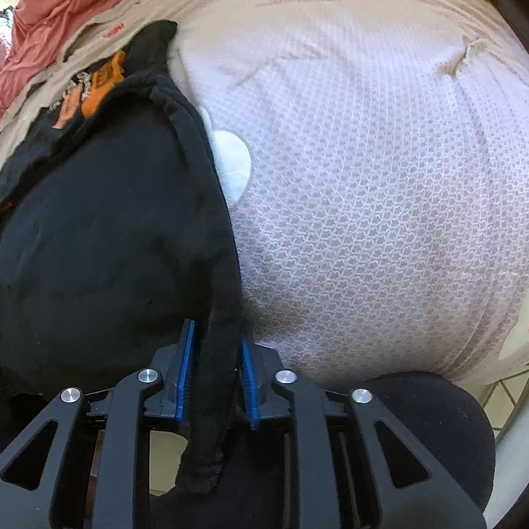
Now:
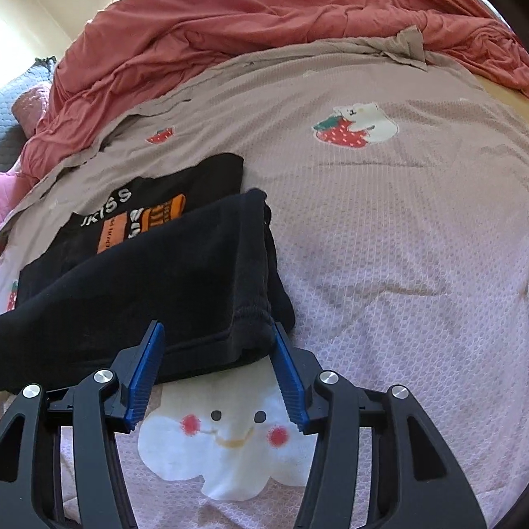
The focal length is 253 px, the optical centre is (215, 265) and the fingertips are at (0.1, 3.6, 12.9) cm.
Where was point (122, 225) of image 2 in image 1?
[77, 92]
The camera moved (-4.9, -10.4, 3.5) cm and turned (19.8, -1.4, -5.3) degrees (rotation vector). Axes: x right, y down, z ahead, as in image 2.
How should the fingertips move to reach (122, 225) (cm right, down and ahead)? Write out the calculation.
Same point in image 1: (77, 92)
Lens distortion: too large to triangulate
Depth ≈ 27.2 cm
Right of the camera ≈ -10.6 cm
Down from the camera ≈ -4.5 cm
From the fingertips = (right, down, depth) − fingertips = (-10.6, -4.5, 27.2) − (0.1, 3.6, 12.9) = (-10.7, -8.1, 14.3) cm
Between the fingers? no
